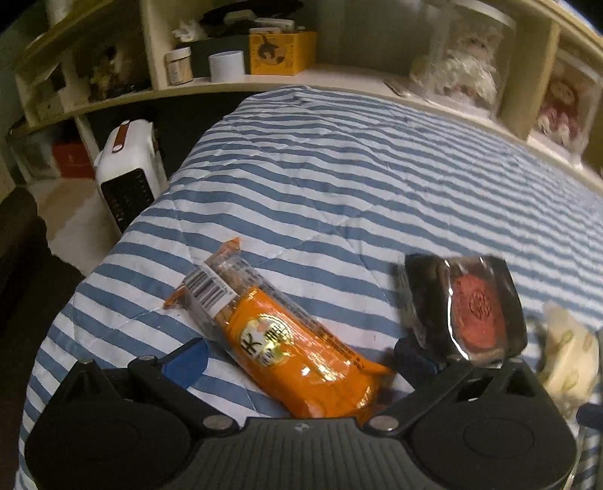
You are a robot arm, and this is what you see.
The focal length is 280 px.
pixel (327, 371) or pixel (136, 201) farther away: pixel (136, 201)
depth of pixel (346, 401): 0.121 meters
viewer distance to pixel (190, 337): 0.145 meters
